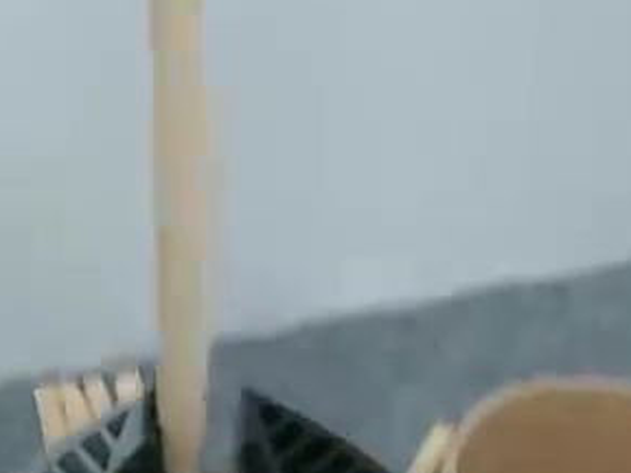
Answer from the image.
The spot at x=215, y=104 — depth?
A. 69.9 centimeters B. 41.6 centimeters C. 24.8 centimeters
B
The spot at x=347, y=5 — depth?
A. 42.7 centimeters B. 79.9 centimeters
A
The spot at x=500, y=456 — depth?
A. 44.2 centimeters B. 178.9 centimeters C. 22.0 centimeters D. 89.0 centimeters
C
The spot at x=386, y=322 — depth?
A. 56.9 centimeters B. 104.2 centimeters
A
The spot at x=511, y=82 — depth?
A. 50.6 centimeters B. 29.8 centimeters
A
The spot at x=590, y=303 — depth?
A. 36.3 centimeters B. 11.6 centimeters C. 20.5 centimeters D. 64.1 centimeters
D
